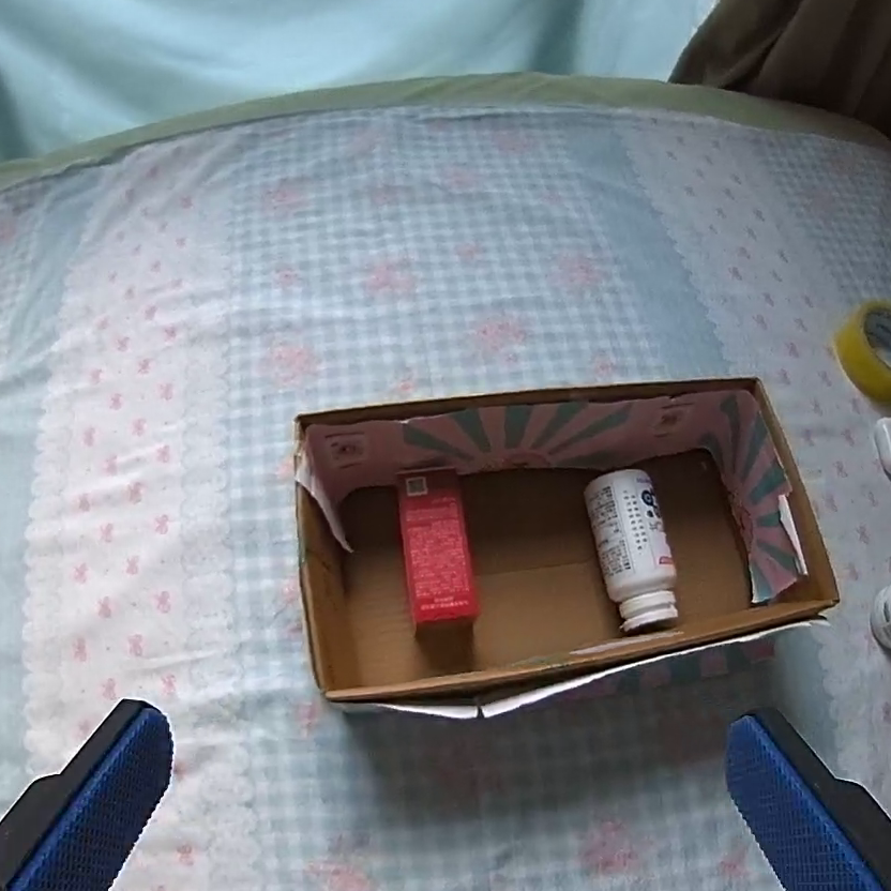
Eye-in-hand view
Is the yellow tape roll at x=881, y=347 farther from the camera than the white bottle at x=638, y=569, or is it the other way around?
The yellow tape roll sits farther back.

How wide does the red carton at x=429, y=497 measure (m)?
0.043 meters wide.

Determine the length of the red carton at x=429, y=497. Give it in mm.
My estimate is 103 millimeters.

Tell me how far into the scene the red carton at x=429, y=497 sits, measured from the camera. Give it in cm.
Estimated at 43.6 centimeters.

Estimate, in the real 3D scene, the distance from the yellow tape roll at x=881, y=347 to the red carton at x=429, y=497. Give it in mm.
I get 498 millimeters.

